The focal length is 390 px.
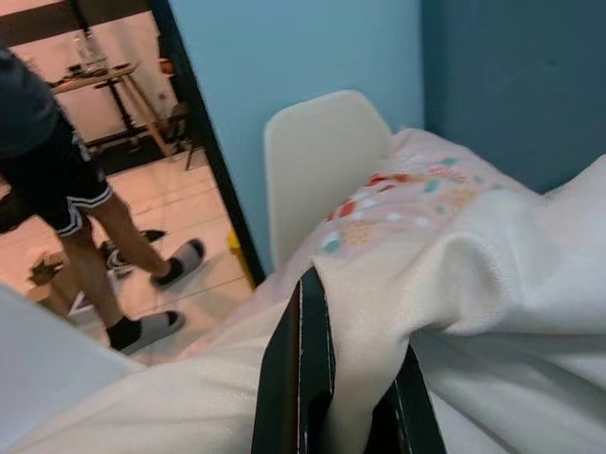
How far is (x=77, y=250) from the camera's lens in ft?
4.05

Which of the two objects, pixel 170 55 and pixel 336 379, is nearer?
pixel 336 379

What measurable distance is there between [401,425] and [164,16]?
671 millimetres

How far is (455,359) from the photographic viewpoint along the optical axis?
0.10 meters

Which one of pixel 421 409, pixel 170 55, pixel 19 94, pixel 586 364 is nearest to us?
pixel 421 409

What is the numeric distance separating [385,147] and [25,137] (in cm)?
88.3

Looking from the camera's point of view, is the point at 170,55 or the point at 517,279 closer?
the point at 517,279

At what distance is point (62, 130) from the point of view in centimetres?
105.1

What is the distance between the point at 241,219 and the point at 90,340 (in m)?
0.35

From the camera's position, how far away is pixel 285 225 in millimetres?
709

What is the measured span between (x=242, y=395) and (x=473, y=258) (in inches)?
2.57

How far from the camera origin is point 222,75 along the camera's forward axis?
65.0 centimetres

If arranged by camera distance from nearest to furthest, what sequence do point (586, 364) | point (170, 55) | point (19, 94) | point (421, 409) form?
point (421, 409)
point (586, 364)
point (170, 55)
point (19, 94)

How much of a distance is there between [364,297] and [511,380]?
0.164ft

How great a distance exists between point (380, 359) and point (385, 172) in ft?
2.14

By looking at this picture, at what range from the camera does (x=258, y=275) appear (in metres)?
0.89

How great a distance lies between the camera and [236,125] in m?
0.70

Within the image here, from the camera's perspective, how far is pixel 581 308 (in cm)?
7.8

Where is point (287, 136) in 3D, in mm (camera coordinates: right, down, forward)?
(-36, -161, 694)

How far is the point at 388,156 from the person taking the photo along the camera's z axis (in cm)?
74.0

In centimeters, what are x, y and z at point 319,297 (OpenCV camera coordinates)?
(0.3, 1.5, 8.4)

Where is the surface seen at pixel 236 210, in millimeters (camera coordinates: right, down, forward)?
(-144, -33, 786)
